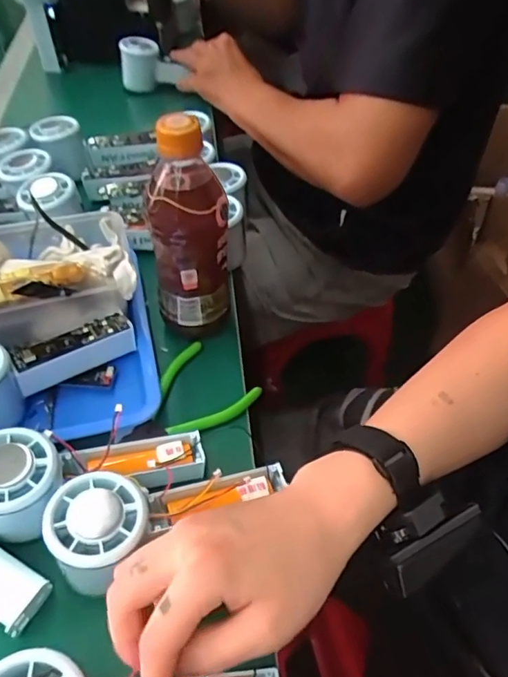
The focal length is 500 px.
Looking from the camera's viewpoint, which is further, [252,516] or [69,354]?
[69,354]

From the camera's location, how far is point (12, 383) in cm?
37.1

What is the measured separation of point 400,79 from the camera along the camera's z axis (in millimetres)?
487

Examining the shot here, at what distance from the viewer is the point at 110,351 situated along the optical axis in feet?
1.35

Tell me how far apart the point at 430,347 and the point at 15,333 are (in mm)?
945

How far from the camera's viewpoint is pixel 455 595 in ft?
1.09

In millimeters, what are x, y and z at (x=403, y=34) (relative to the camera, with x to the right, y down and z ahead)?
(139, -282, 479)

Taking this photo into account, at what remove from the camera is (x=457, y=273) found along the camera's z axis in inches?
42.90

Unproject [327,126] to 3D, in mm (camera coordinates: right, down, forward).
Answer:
(75, -217, 523)

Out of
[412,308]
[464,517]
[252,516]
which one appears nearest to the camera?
[252,516]

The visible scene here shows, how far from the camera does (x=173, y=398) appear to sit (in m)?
0.42

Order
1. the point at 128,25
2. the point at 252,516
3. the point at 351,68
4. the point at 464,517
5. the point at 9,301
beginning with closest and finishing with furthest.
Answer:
the point at 252,516 → the point at 464,517 → the point at 9,301 → the point at 351,68 → the point at 128,25

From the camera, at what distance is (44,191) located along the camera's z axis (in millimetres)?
497

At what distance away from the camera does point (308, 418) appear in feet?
1.64

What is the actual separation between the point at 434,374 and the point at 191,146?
23.1cm

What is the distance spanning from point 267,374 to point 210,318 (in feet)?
1.94

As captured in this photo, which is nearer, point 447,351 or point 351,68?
point 447,351

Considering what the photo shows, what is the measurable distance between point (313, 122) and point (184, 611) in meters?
0.48

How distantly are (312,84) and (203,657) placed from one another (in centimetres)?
65.8

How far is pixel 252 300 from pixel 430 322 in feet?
1.77

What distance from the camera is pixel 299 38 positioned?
72.4 cm

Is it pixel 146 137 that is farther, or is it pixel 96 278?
pixel 146 137

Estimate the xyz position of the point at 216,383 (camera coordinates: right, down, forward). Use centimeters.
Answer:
(-3.3, 4.0, 43.9)
